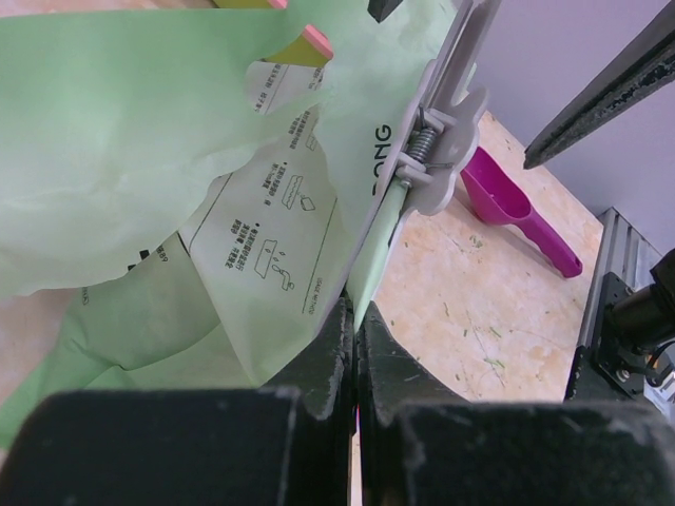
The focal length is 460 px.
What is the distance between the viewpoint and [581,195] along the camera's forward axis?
2.575ft

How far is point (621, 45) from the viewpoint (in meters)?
0.659

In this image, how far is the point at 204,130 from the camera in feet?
0.592

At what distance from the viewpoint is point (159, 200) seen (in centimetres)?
17.3

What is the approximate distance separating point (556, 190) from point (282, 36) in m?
0.626

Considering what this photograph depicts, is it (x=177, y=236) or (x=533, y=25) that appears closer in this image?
(x=177, y=236)

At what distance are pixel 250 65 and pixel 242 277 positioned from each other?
0.289ft

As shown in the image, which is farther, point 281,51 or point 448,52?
point 281,51

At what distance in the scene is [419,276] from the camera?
41.6cm

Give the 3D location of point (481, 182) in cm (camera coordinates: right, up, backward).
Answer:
(16.8, 8.2, -52.4)

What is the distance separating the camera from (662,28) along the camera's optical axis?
11.3 centimetres

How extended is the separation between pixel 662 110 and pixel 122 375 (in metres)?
0.798

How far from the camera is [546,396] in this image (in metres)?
0.410

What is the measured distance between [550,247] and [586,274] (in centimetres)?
10.6

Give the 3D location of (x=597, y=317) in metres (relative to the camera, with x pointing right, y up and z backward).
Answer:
(0.308, -0.077, -0.524)

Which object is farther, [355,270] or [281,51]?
[281,51]

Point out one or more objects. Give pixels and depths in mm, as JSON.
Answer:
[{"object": "clip", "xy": [438, 127], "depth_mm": 148}, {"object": "purple scoop", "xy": [512, 207], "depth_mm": 519}]

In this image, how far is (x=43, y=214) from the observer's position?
15.5 centimetres
